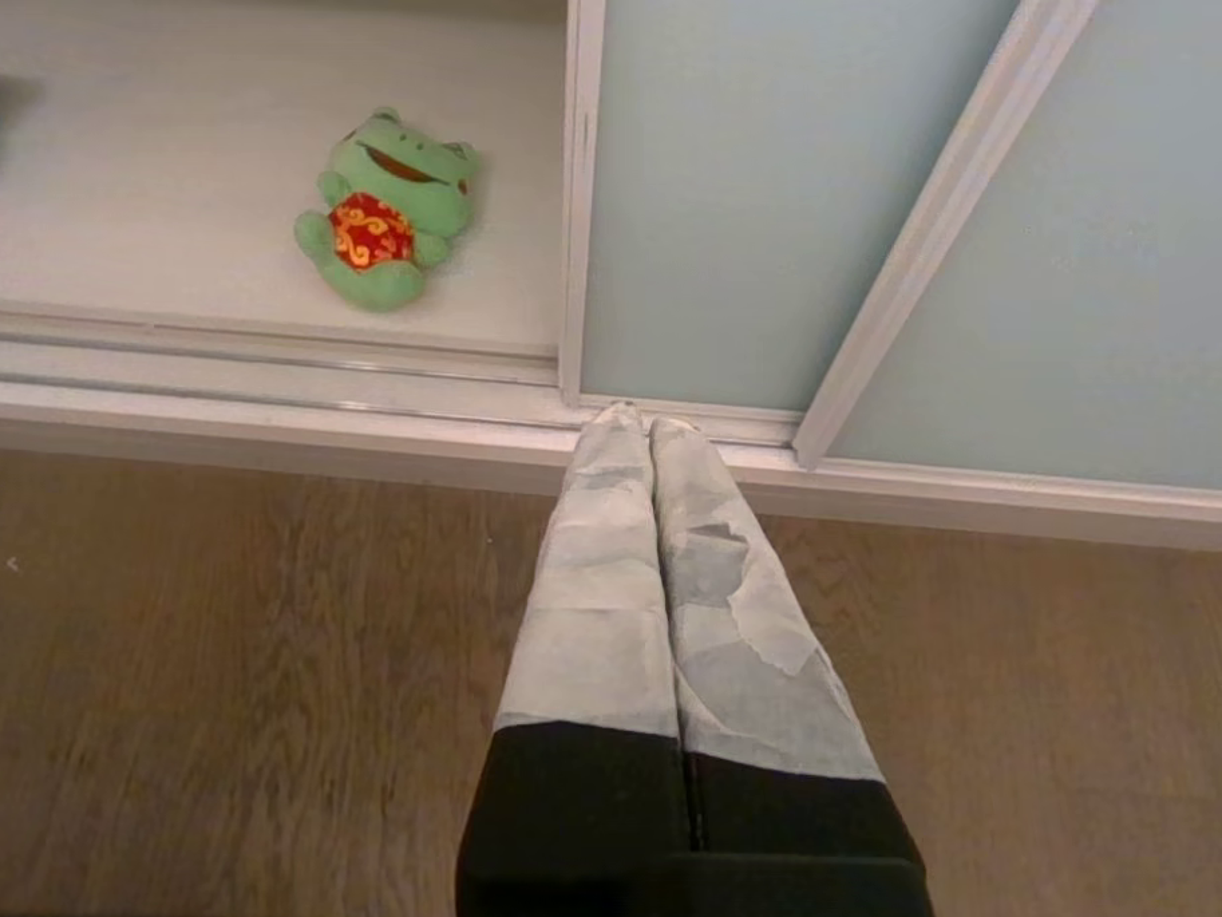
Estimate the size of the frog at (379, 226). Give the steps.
Real size ~ 15.7 cm
Endpoints: (344, 297), (425, 136)
Size in the image = sqrt((425 - 344)**2 + (297 - 136)**2) = 180 px
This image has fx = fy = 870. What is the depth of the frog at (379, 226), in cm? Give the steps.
Depth = focal length * real size / size in the image = 870 * 15.7 / 180 = 75.9 cm
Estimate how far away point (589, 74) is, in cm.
44.0
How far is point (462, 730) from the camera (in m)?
0.68
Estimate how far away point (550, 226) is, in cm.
79.5
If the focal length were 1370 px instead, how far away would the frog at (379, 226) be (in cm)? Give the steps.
Depth = focal length * real size / size in the image = 1370 * 15.7 / 180 = 119.5 cm
